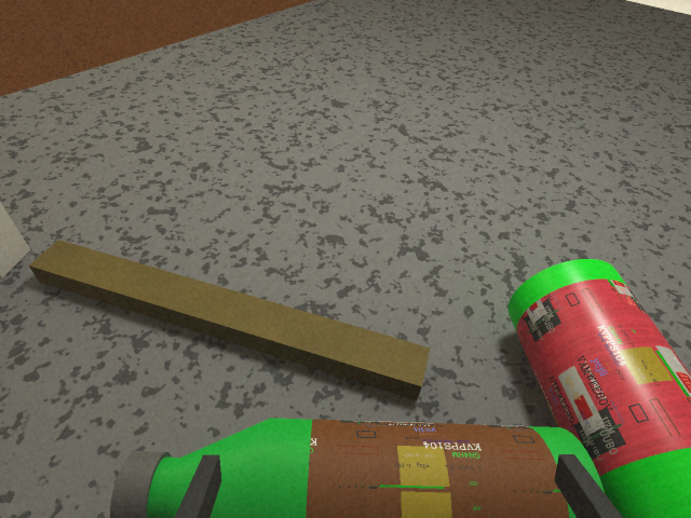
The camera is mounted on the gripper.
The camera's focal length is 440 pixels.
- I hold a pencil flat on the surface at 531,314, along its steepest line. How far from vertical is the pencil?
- Approximately 17 deg
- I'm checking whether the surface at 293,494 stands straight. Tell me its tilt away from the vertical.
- Approximately 75 deg
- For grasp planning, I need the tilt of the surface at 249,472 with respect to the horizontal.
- Approximately 25 deg
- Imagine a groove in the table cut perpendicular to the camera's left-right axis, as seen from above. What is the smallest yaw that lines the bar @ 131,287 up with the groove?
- Approximately 76 deg
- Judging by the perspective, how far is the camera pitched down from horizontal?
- Approximately 45 deg
